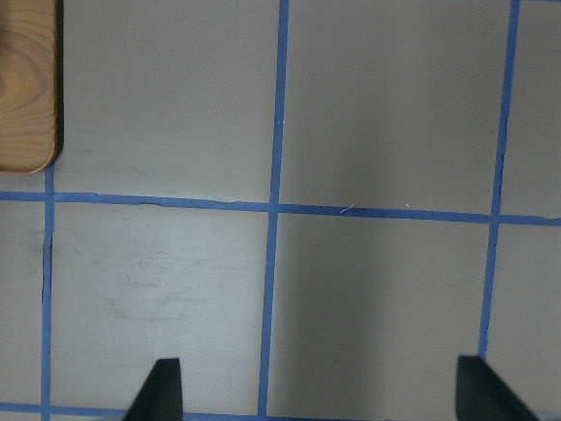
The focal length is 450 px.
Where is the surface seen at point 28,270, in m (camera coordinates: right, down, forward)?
(-0.274, 0.066, 0.490)

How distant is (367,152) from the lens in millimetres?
481

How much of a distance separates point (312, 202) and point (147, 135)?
0.190 meters

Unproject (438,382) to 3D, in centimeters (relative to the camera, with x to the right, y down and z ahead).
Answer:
(17.6, 19.3, 50.5)

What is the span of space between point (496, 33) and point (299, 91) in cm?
21.7

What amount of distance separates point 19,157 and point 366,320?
0.411 m

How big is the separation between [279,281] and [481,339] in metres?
0.234

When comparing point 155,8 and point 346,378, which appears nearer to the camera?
point 155,8

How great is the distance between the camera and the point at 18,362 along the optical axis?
0.499 meters

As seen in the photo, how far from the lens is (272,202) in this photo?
1.592 ft

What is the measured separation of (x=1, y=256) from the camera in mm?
488

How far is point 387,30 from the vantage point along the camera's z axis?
47.0cm

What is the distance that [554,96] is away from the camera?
18.79 inches

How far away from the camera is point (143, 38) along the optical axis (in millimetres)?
469

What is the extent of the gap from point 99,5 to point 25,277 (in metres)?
0.302

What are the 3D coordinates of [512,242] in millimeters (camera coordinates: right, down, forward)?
(254, 35, 491)

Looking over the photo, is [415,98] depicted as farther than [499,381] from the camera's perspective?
Yes

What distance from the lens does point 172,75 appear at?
18.60 inches

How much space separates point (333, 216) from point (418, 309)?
0.141 meters

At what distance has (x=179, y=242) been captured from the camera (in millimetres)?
489
